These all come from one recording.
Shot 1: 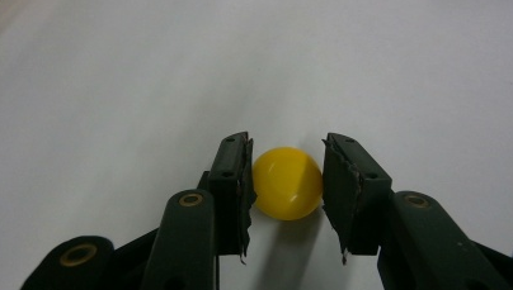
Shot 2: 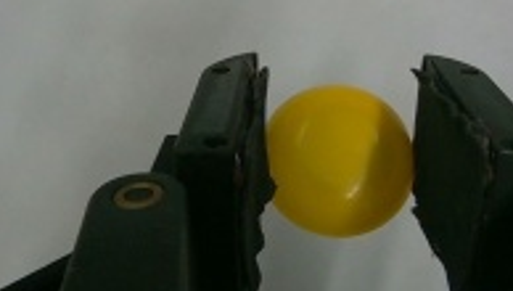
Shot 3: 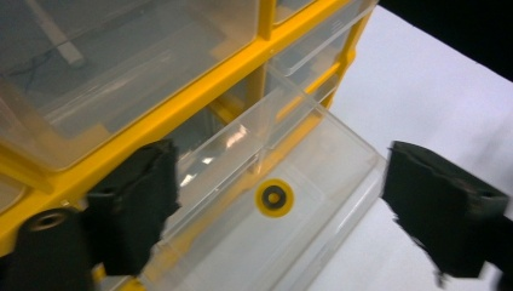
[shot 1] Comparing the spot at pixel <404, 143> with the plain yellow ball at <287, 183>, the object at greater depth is the spot at pixel <404, 143>.
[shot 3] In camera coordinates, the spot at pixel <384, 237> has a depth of 31 centimeters.
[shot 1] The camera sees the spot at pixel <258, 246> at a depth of 11 centimeters.
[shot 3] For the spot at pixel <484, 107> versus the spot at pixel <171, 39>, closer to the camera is the spot at pixel <171, 39>.
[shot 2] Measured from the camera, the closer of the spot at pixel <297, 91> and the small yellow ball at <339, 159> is the small yellow ball at <339, 159>.
